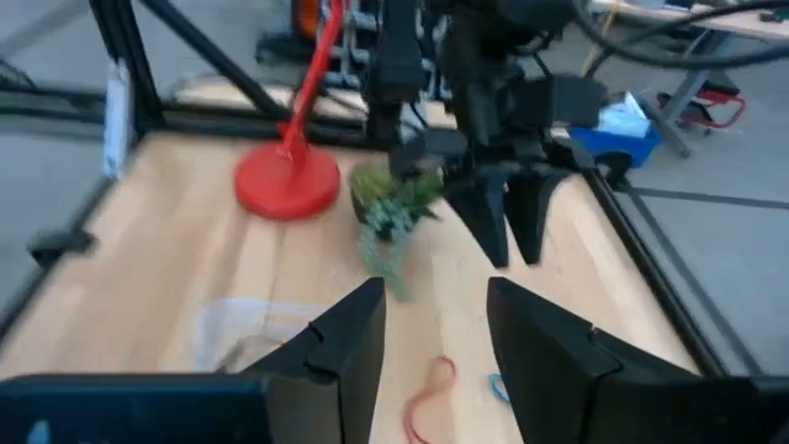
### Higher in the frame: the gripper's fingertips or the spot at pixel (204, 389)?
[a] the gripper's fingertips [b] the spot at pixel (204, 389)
[a]

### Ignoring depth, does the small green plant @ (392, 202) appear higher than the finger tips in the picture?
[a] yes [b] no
[a]

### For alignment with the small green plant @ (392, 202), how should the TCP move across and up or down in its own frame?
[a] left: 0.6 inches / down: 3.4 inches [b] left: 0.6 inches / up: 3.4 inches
[a]

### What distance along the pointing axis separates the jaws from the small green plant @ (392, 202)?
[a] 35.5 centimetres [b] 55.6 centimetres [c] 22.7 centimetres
[a]

